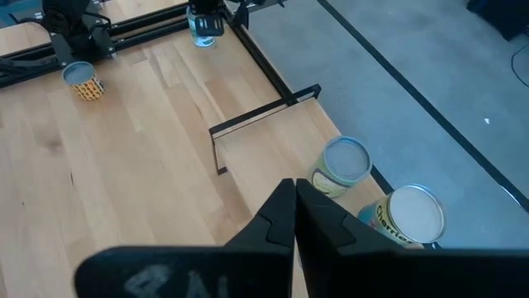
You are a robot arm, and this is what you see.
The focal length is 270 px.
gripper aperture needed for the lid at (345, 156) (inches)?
~2.4 in.
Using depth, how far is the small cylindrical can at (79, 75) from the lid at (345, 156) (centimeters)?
~57.9 cm.
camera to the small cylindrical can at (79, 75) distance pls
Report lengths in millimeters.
~576 mm.
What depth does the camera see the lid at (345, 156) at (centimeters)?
~34.8 cm.
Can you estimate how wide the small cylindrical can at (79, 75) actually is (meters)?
~0.061 m.
